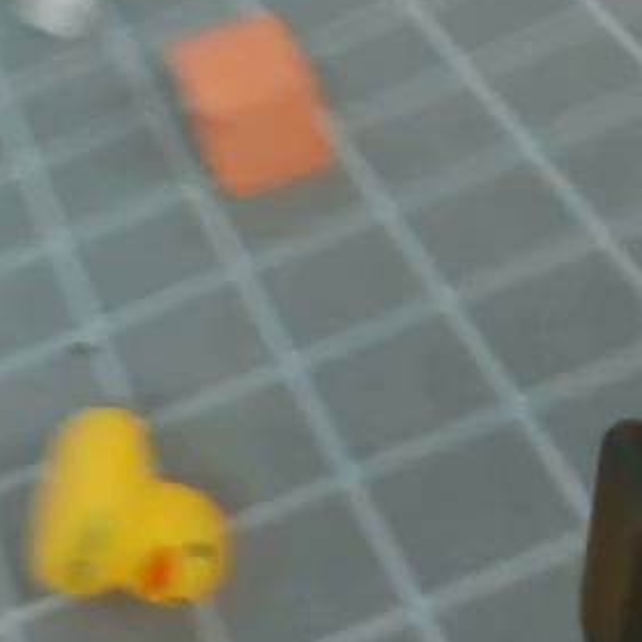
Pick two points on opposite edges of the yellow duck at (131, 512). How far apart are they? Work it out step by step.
Physical span ≈ 4.4 cm
Endpoints: (123, 593), (141, 419)
Span in the image = √((141 - 123)² + (593 - 419)²) = 175 px
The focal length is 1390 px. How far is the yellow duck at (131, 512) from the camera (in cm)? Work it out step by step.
Depth = focal length · physical span / span in the image = 1390 · 4.4 / 175 = 34.9 cm
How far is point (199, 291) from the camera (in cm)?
42.9
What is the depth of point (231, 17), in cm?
51.2
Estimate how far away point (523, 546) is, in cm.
35.2
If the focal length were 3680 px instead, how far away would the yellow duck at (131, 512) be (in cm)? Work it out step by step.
Depth = focal length · physical span / span in the image = 3680 · 4.4 / 175 = 92.5 cm
